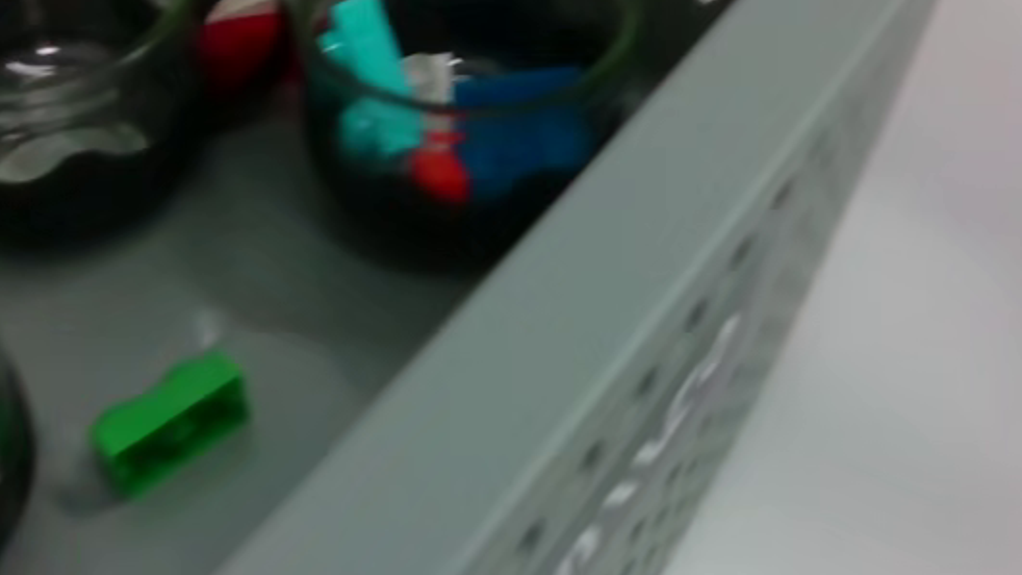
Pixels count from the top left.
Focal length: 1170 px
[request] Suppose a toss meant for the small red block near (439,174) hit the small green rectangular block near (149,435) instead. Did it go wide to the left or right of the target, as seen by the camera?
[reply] left
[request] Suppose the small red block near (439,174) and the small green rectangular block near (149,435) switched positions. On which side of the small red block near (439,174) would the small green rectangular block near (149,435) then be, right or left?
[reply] right
